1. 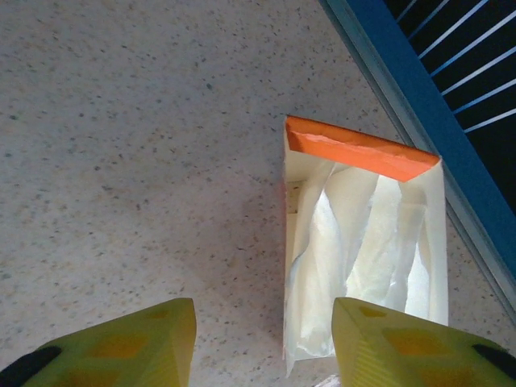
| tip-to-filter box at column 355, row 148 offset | 3.0 cm to the right, 4.0 cm up, 3.2 cm forward. |
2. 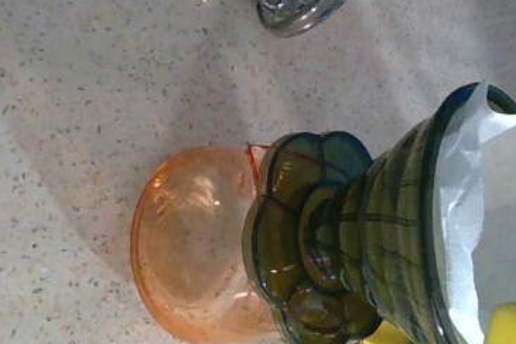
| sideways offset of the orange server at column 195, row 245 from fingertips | 0.8 cm to the left. |
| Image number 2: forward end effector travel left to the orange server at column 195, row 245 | 17.4 cm. |
